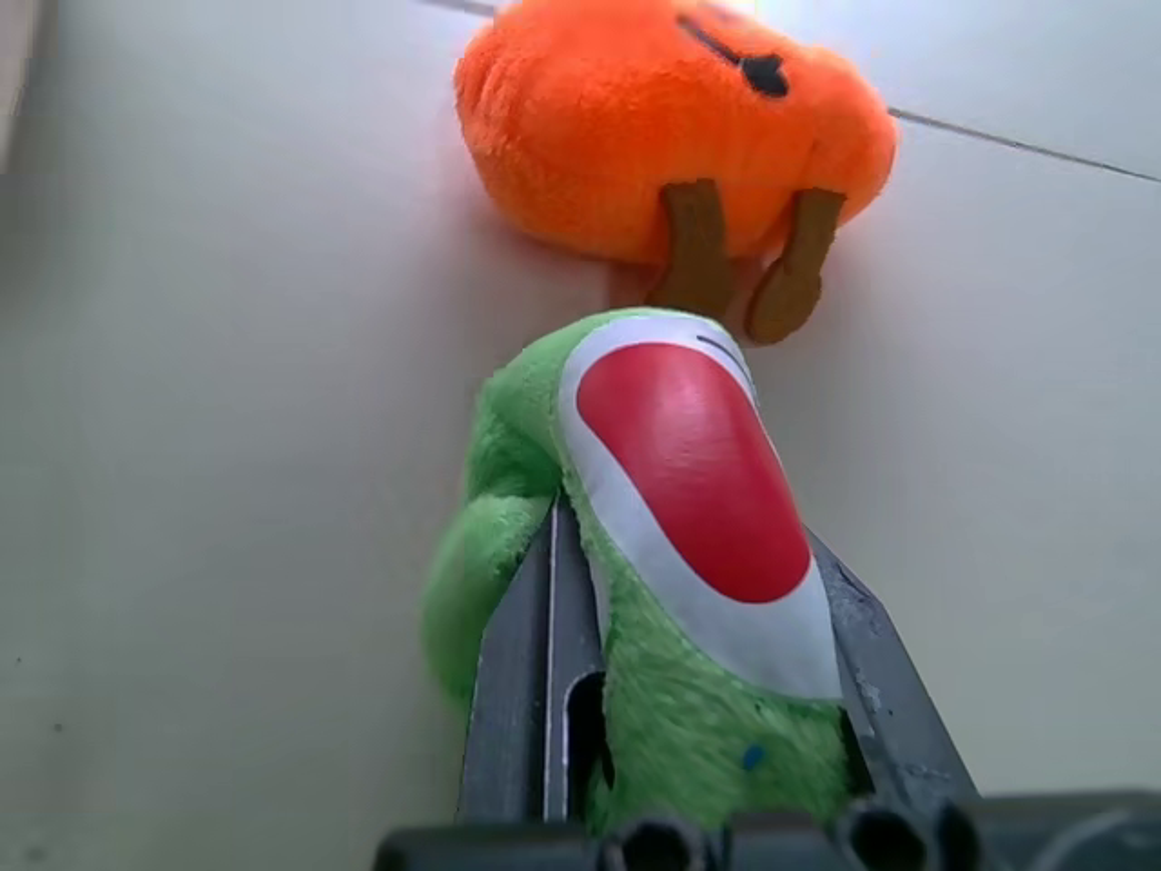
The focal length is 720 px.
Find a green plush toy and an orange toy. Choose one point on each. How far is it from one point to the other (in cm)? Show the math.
Green plush toy: at (626, 409), depth ≈ 7.7 cm
Orange toy: at (666, 135), depth ≈ 14.2 cm
Offset across the image ≈ 5.8 cm
Depth offset = 14.2 - 7.7 = 6.5 cm
Straight-line distance = √(offset across the image² + depth offset²) = √(5.8² + 6.5²) = 8.7 cm
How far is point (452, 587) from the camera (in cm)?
9.4
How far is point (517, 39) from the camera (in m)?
0.145
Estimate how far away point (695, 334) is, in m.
0.088
